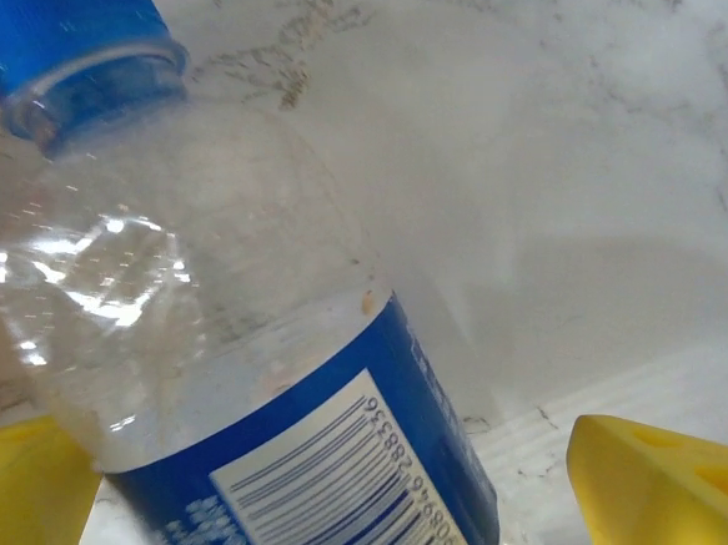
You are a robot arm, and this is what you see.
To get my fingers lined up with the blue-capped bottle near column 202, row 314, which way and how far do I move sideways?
Left by 1.9 centimetres.
